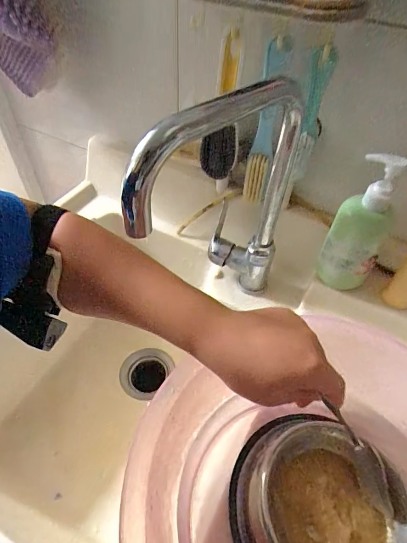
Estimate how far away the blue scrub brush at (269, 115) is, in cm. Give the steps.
Edge pixels: (283, 35), (250, 201)
Physical size across the view ≈ 22.6 cm
Size in pixels = sqrt((283 - 250)^2 + (201 - 35)^2) = 169 px
Focal length ≈ 340 px
Distance = focal length * physical size / size in pixels = 340 * 22.6 / 169 = 45.5 cm
